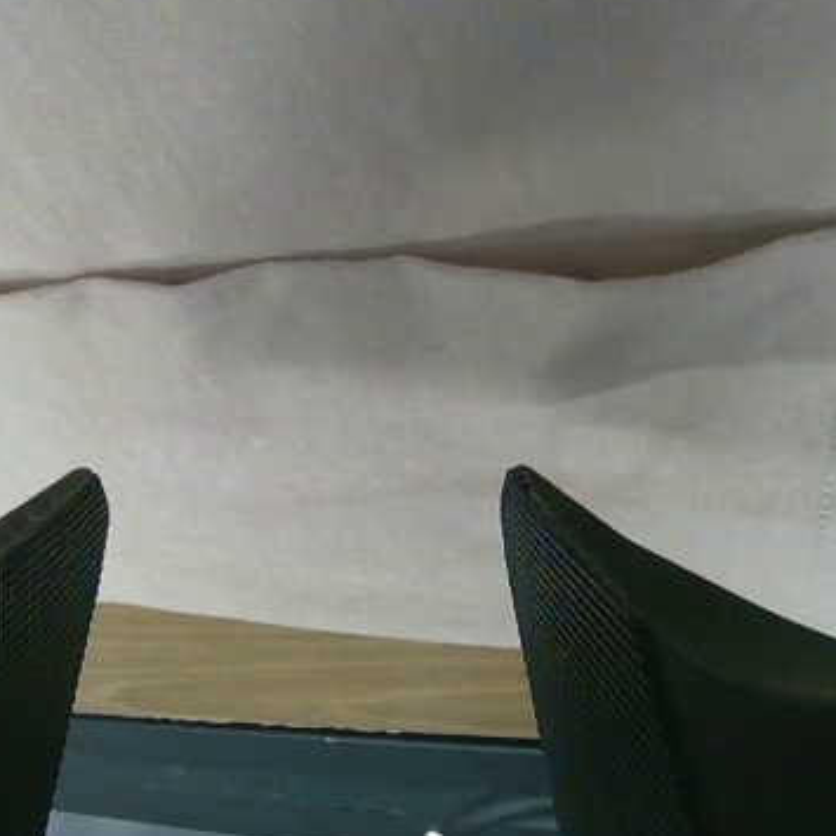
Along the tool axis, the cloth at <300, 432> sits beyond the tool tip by 1.2 inches.
